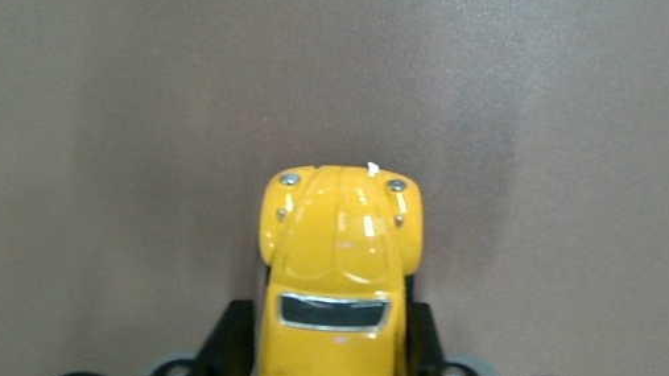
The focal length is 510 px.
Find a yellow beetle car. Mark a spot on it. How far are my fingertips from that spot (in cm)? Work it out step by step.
Where the fingertips would meet: at (331, 329), depth ≈ 16.4 cm
Yellow beetle car: at (339, 226), depth ≈ 13.2 cm
Ahead = object depth - fingertip depth = 13.2 - 16.4 = -3.2 cm
Right of the fingertips ≈ 0.4 cm
Down from the fingertips ≈ -3.8 cm
Total distance = √(ahead² + right² + down²) = √((-3.2)² + 0.4² + (-3.8)²) = 5.0 cm
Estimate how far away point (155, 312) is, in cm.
15.8
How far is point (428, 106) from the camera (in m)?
0.157
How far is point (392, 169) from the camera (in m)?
0.158
